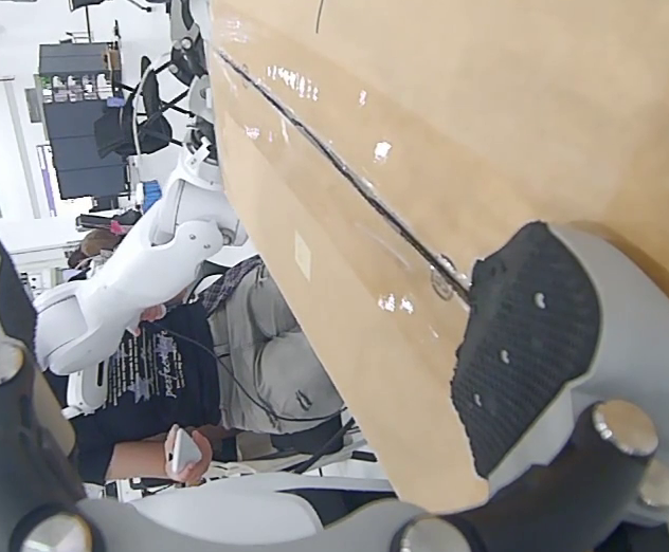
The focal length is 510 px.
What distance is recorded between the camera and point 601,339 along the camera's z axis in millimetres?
81

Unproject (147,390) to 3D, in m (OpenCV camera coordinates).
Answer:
(-0.395, 0.244, 1.054)

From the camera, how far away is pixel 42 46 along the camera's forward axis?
5141mm

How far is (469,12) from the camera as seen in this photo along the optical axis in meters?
0.12

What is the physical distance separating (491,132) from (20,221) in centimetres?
663.7

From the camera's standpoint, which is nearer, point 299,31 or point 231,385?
point 299,31

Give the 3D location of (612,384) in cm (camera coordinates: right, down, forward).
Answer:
(4.1, 1.6, 8.1)

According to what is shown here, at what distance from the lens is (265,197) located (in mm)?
286

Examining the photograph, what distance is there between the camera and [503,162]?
116 millimetres

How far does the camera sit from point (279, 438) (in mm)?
1262

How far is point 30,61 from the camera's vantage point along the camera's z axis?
5244mm

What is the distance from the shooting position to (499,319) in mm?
95

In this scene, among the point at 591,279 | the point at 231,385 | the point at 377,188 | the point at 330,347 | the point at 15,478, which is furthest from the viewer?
the point at 231,385

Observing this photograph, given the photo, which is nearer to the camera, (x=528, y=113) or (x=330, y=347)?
(x=528, y=113)

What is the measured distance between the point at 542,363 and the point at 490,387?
0.036ft

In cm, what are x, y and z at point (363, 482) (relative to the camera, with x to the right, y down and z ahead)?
(3.7, 29.3, 75.9)

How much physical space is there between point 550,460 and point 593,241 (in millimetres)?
40

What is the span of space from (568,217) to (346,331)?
0.449ft

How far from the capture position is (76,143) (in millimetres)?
5143

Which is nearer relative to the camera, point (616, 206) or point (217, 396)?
point (616, 206)

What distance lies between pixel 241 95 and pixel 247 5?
2.12 inches

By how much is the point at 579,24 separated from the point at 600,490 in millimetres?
81

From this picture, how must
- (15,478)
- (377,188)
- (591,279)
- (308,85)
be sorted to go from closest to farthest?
1. (15,478)
2. (591,279)
3. (377,188)
4. (308,85)
